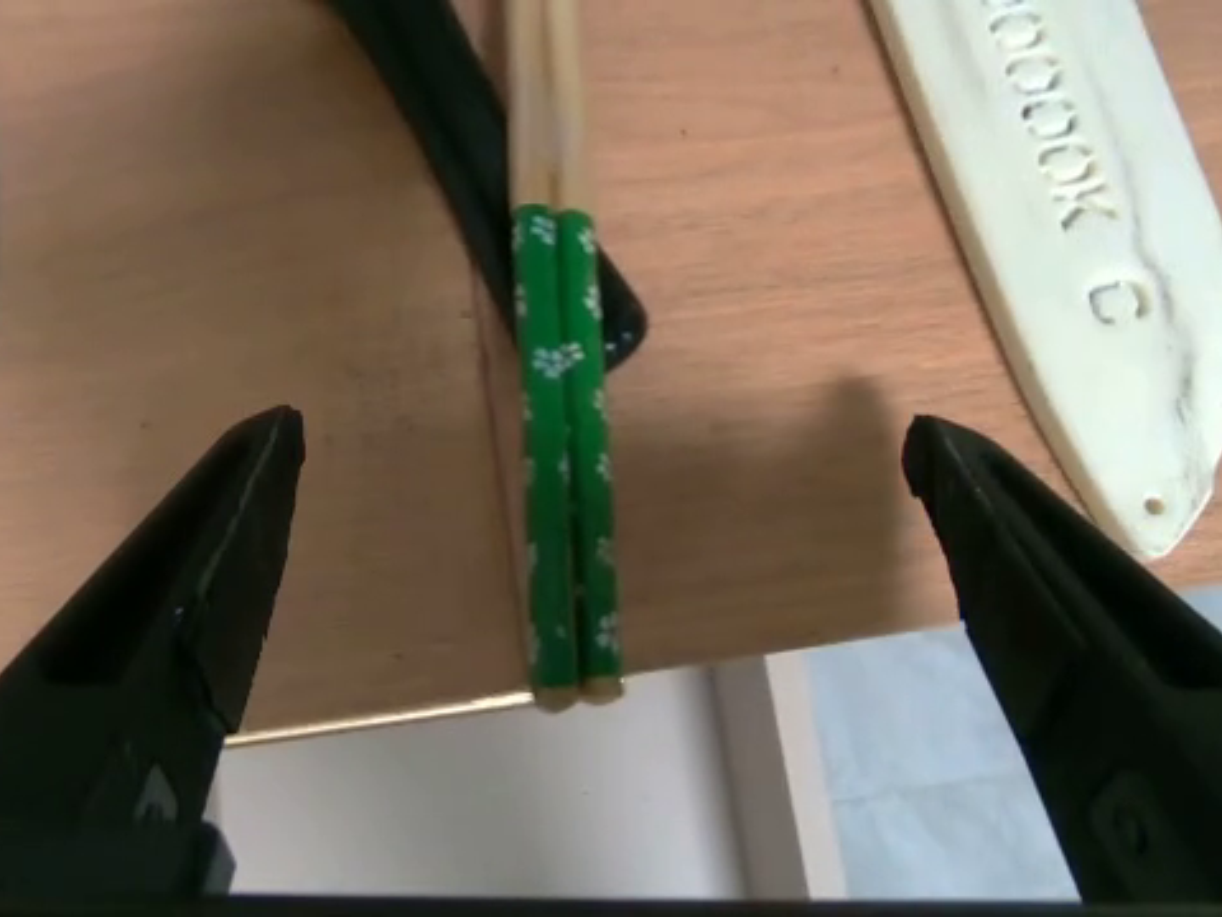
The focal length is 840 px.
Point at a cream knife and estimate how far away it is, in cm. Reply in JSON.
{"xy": [1075, 258], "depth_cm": 14.8}
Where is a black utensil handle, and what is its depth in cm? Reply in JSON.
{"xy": [426, 128], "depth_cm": 15.6}
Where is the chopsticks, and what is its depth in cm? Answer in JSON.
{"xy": [566, 459], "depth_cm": 13.3}
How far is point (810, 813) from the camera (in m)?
0.42
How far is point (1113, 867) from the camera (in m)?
0.08
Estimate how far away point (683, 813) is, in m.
0.53
